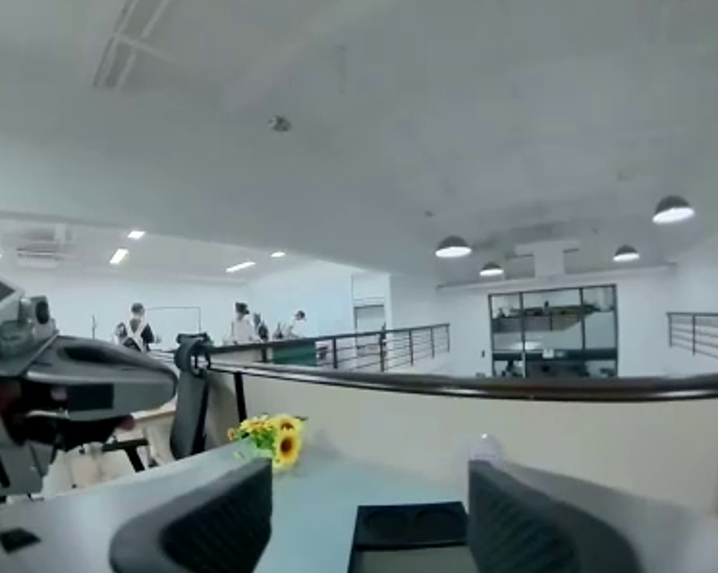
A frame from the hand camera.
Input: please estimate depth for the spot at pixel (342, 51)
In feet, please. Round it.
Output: Approx. 8 feet
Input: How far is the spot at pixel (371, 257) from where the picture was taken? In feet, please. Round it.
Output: Approx. 17 feet
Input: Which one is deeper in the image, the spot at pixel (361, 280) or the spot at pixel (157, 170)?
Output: The spot at pixel (361, 280)
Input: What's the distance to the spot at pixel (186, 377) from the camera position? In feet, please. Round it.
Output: Approx. 4 feet
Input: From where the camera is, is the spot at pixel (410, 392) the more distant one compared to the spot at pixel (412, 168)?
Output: Nope
